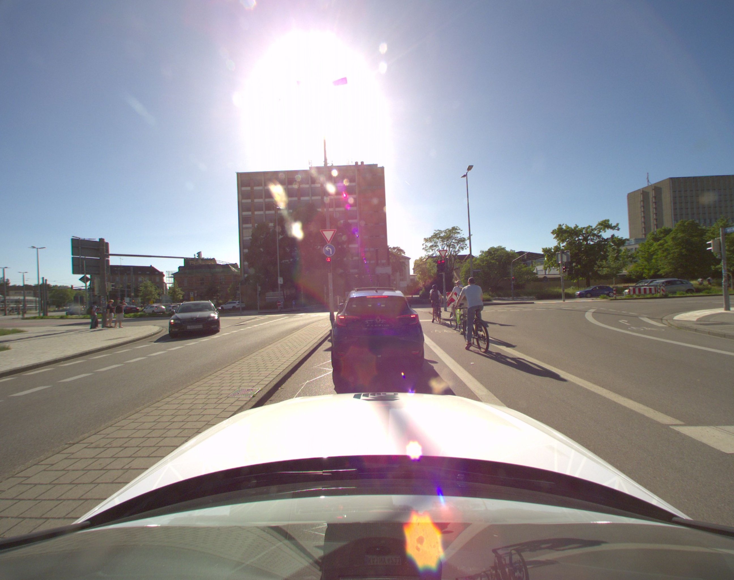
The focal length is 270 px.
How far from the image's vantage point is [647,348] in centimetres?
662

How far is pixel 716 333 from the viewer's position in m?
7.97

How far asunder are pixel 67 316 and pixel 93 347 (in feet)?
165

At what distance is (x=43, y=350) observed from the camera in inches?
383

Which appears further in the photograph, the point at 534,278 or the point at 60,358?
the point at 534,278

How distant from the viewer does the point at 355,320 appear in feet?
16.4

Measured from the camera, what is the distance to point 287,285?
5159 cm

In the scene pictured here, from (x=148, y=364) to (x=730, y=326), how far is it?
16.6m

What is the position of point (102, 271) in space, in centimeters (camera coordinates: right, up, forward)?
(-1873, 116, 1907)

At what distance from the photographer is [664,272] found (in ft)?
158

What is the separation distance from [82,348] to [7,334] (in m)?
14.3

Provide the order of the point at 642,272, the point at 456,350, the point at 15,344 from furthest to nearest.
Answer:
1. the point at 642,272
2. the point at 15,344
3. the point at 456,350

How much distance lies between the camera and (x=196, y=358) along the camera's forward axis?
678cm

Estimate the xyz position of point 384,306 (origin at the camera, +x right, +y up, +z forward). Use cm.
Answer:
(22, -33, 507)

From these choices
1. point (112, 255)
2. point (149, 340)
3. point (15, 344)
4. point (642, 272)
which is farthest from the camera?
point (642, 272)

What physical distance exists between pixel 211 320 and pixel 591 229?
56497mm

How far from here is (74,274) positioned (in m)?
18.2

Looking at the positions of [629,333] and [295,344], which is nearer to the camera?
[295,344]

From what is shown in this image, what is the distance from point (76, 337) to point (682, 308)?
96.7 ft

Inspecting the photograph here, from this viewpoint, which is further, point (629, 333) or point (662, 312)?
point (662, 312)

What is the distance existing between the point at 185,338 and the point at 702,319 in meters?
19.6

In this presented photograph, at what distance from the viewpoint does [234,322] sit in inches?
670

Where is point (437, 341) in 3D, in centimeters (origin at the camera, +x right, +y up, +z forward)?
(192, -153, 807)
